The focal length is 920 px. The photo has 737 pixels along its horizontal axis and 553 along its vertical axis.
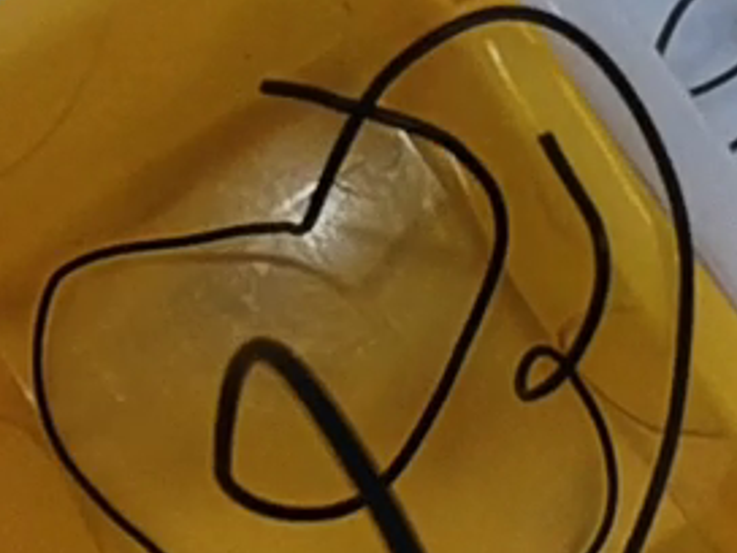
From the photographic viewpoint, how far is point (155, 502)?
0.608ft

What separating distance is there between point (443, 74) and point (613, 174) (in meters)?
0.030

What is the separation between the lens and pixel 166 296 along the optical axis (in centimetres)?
18.8

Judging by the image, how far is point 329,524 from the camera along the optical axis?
18.5 cm

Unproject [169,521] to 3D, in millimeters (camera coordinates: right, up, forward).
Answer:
(-42, -51, 185)

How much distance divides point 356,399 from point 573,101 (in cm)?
9.1

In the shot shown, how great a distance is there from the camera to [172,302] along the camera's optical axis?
7.40 inches

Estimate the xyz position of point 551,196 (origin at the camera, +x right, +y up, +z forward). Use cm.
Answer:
(2.4, 1.1, 12.1)

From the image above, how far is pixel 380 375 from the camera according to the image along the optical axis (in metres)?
0.186

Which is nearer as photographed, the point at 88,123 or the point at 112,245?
the point at 88,123

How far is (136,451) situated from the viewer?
7.33 inches

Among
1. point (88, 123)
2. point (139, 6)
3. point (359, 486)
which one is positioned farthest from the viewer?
point (359, 486)

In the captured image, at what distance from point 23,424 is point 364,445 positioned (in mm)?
72

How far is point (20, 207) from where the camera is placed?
0.535ft

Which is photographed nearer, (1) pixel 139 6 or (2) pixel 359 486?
(1) pixel 139 6

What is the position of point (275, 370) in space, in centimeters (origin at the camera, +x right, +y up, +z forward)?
(-1.9, -1.9, 18.6)

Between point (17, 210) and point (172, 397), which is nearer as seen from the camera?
point (17, 210)

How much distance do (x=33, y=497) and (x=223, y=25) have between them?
0.097m

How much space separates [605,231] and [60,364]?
12.2 centimetres

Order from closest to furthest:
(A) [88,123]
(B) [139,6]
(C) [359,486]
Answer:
1. (B) [139,6]
2. (A) [88,123]
3. (C) [359,486]

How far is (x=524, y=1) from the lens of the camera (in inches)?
4.49

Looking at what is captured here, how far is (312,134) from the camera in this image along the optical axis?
18.9cm

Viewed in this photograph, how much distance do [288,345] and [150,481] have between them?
0.134 feet
